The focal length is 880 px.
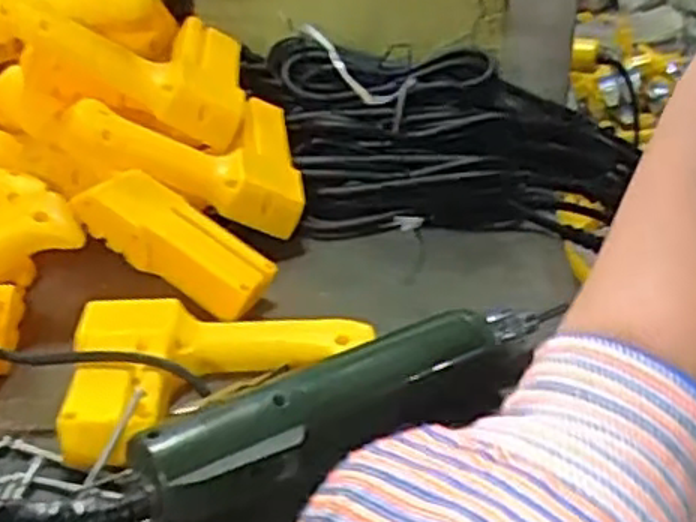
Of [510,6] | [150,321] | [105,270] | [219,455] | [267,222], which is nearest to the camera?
[219,455]

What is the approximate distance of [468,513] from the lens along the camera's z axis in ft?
0.59

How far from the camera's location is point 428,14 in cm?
76.0

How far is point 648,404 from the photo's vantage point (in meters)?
0.23

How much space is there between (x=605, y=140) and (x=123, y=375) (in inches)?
17.25

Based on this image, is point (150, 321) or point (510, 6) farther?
point (510, 6)

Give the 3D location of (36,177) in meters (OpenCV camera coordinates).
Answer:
(-0.197, -0.053, 0.554)

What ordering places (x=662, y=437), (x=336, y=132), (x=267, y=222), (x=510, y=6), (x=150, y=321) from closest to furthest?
(x=662, y=437) → (x=150, y=321) → (x=267, y=222) → (x=336, y=132) → (x=510, y=6)

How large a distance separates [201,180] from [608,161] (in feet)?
1.03

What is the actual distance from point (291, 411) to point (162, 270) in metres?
0.17

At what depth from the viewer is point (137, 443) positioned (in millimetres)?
341

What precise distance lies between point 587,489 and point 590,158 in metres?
0.50

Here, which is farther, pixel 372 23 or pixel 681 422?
pixel 372 23

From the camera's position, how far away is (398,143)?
645mm

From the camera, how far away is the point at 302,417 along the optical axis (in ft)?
1.21

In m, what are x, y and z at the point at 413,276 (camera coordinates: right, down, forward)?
(0.040, 0.010, 0.542)

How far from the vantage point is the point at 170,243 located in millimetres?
491

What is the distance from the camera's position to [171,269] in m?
0.50

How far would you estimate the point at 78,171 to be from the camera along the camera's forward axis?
56.2 centimetres

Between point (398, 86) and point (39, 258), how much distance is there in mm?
299

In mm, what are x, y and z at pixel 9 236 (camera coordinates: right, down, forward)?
(-187, -14, 483)

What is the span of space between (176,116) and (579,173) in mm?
302

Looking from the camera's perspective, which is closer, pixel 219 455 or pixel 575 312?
pixel 575 312
